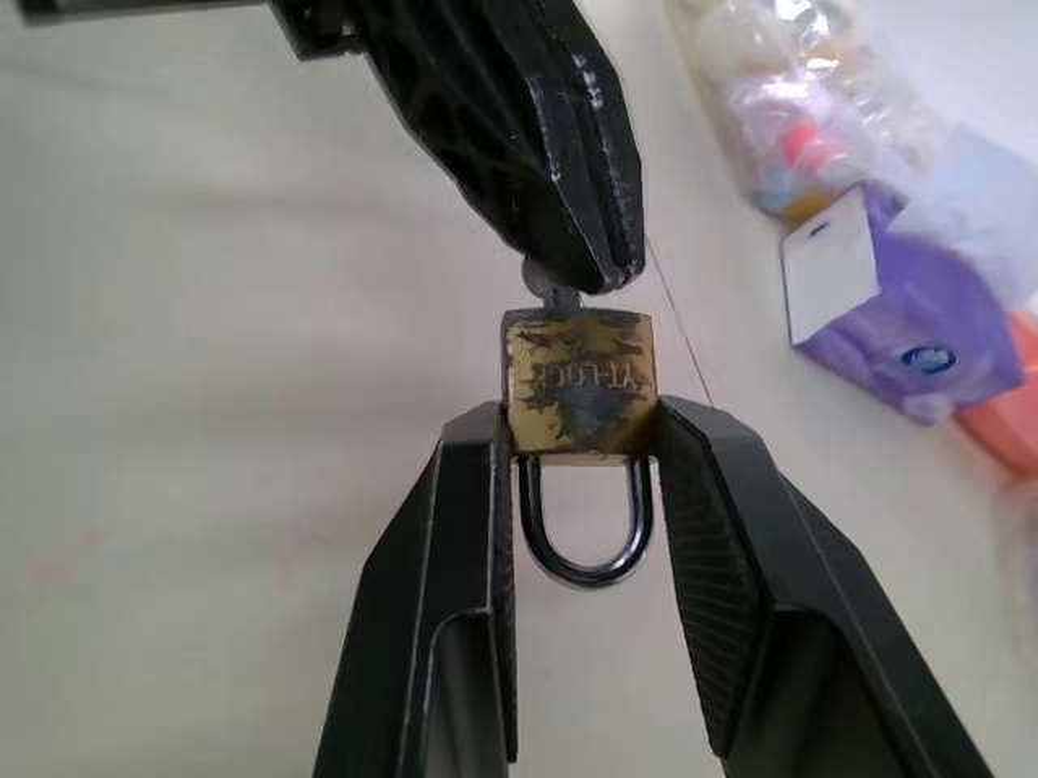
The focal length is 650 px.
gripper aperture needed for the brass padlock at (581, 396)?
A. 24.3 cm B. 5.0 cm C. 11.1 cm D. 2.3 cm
D
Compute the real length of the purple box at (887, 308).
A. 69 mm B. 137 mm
B
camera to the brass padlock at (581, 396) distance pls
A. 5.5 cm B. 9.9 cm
B
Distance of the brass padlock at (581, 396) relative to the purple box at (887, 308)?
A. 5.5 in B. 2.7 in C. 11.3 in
C
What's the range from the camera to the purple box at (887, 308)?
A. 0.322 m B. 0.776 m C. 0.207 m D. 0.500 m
A
